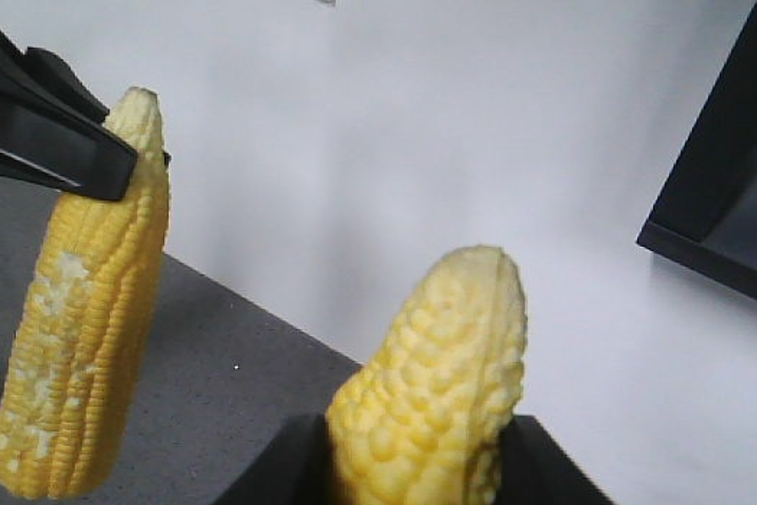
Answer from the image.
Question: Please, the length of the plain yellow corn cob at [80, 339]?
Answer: 0.18m

